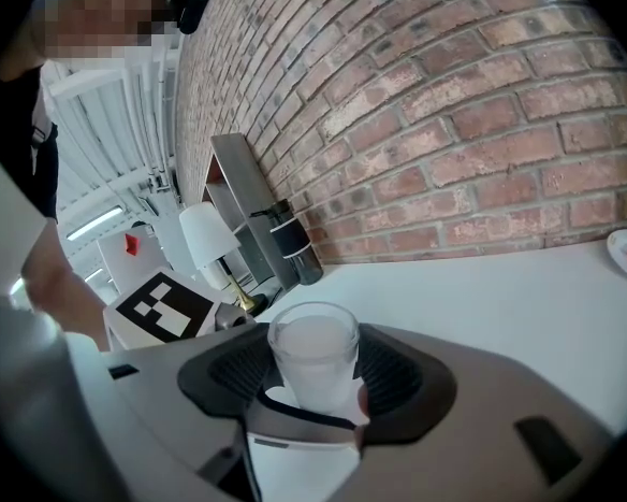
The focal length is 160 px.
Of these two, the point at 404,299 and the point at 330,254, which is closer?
the point at 404,299

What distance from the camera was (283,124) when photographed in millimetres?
375

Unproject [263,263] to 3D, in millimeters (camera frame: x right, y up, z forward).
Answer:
(-238, -62, 748)

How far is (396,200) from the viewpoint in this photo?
29.7 cm

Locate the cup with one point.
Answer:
(314, 359)

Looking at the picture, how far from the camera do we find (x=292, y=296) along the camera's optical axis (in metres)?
0.455

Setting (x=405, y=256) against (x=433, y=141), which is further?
(x=405, y=256)

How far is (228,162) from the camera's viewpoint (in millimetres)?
462

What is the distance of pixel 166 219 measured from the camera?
117.2cm

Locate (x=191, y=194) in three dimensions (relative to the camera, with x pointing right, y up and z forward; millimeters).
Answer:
(-1613, 745, 1760)

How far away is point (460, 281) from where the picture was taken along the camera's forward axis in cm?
21.7

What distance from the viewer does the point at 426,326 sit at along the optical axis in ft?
0.624

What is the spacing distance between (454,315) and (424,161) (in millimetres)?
250

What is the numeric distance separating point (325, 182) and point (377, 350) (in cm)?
39.2

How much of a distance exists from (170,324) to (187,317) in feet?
0.041

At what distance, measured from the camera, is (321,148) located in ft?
1.144

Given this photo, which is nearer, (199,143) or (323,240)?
(323,240)

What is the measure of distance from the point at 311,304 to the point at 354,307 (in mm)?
220
